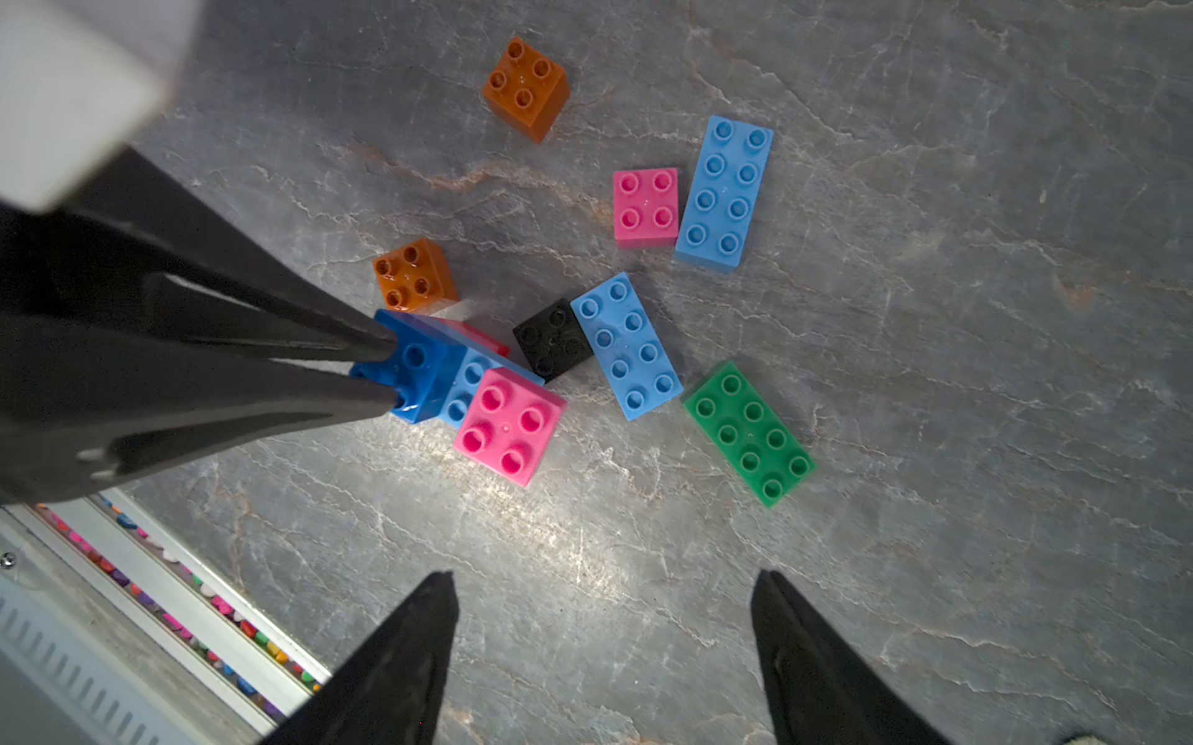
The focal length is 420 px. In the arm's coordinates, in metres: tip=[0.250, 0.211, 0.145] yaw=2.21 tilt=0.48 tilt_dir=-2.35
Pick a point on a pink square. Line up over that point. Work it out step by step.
Pink square: pixel (511, 417)
Where the gripper would land: (621, 464)
Offset right in the image ≈ -0.039 m
Offset up in the image ≈ 0.031 m
Image right, in the arm's axes = (cos(yaw), sin(yaw)) = (cos(2.21), sin(2.21)) = (-0.597, 0.803)
Image up, in the arm's axes = (-sin(yaw), cos(yaw)) = (-0.803, -0.597)
Move = offset right × image right + offset up × image up = -0.039 × (-0.597, 0.803) + 0.031 × (-0.803, -0.597) = (-0.002, -0.050) m
Goal = tip + move = (0.250, 0.211) + (-0.002, -0.050) = (0.248, 0.161) m
Distance to move = √((-0.002)² + (-0.050)²) = 0.050 m
Lined up to begin with (within 0.02 m)? 0.050 ≥ 0.02, so no
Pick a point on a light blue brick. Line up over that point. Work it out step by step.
Light blue brick: pixel (731, 166)
Where the gripper would land: (621, 464)
Offset right in the image ≈ 0.054 m
Offset up in the image ≈ 0.141 m
Image right, in the arm's axes = (cos(yaw), sin(yaw)) = (cos(2.21), sin(2.21)) = (-0.597, 0.803)
Image up, in the arm's axes = (-sin(yaw), cos(yaw)) = (-0.803, -0.597)
Move = offset right × image right + offset up × image up = 0.054 × (-0.597, 0.803) + 0.141 × (-0.803, -0.597) = (-0.145, -0.041) m
Goal = tip + move = (0.250, 0.211) + (-0.145, -0.041) = (0.105, 0.170) m
Distance to move = √((-0.145)² + (-0.041)²) = 0.151 m
Lined up to begin with (within 0.02 m)? 0.151 ≥ 0.02, so no
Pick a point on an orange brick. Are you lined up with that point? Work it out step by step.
Orange brick: pixel (528, 91)
Where the gripper would land: (621, 464)
Offset right in the image ≈ -0.047 m
Offset up in the image ≈ 0.175 m
Image right, in the arm's axes = (cos(yaw), sin(yaw)) = (cos(2.21), sin(2.21)) = (-0.597, 0.803)
Image up, in the arm's axes = (-sin(yaw), cos(yaw)) = (-0.803, -0.597)
Move = offset right × image right + offset up × image up = -0.047 × (-0.597, 0.803) + 0.175 × (-0.803, -0.597) = (-0.112, -0.142) m
Goal = tip + move = (0.250, 0.211) + (-0.112, -0.142) = (0.138, 0.069) m
Distance to move = √((-0.112)² + (-0.142)²) = 0.181 m
Lined up (within 0.02 m)? 0.181 ≥ 0.02, so no
